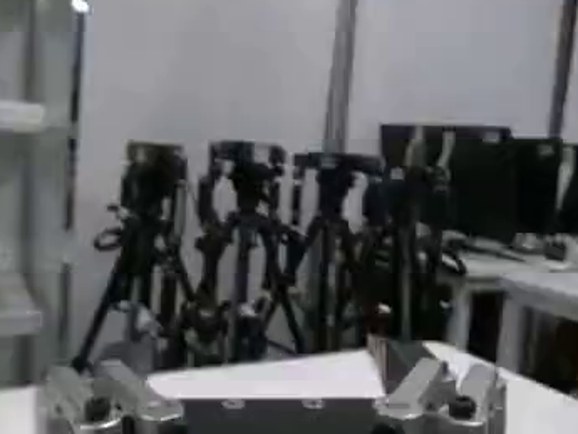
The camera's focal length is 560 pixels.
pixel 558,342 distance from lens - 2.26 m
farther target (pixel 139,223, pixel 530,285) - pixel 530,285
nearer to lens (pixel 106,96 / pixel 339,42) - pixel 106,96
pixel 361,7 depth from viewpoint - 2.04 m
camera-to-pixel 310,19 distance - 1.92 m
estimated 3D distance, pixel 530,285 to pixel 106,96 - 1.27 m
